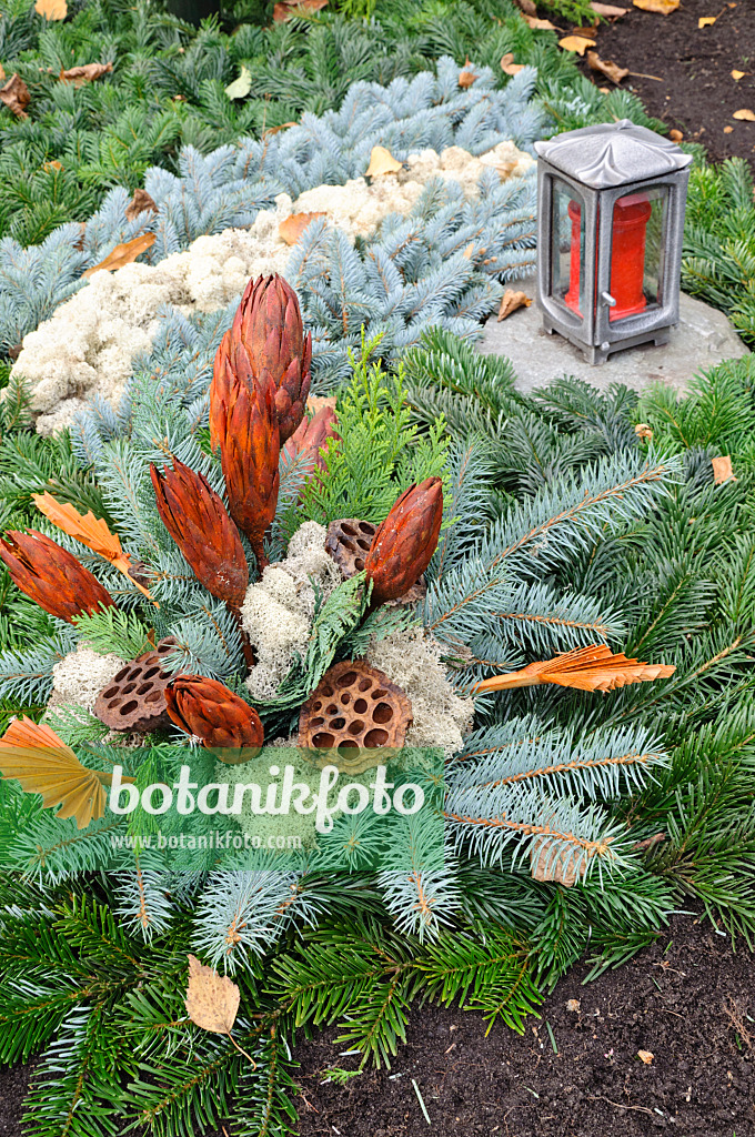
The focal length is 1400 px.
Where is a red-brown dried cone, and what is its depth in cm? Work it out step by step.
Location: (251, 460)
Endpoints: (244, 384), (261, 571)
Size in pixels = √((261 − 244)² + (571 − 384)²) = 188 px
True size ≈ 11.5 cm
Depth = focal length × true size / size in pixels = 1400 × 11.5 / 188 = 85.6 cm
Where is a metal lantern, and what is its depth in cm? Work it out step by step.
Location: (610, 237)
Endpoints: (603, 362), (612, 123)
Size in pixels = √((612 − 603)² + (362 − 123)²) = 239 px
True size ≈ 23.3 cm
Depth = focal length × true size / size in pixels = 1400 × 23.3 / 239 = 136.5 cm
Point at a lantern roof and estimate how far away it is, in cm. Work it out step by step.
Location: (613, 153)
Endpoints: (536, 151), (691, 156)
Size in pixels = √((691 − 536)² + (156 − 151)²) = 155 px
True size ≈ 14.4 cm
Depth = focal length × true size / size in pixels = 1400 × 14.4 / 155 = 130.1 cm
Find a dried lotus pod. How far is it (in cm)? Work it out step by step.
Location: (355, 715)
Endpoints: (299, 727), (411, 704)
Size in pixels = √((411 − 299)² + (727 − 704)²) = 114 px
True size ≈ 7.2 cm
Depth = focal length × true size / size in pixels = 1400 × 7.2 / 114 = 88.4 cm
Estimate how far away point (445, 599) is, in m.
0.97
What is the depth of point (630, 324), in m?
1.40
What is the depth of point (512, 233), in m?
1.56
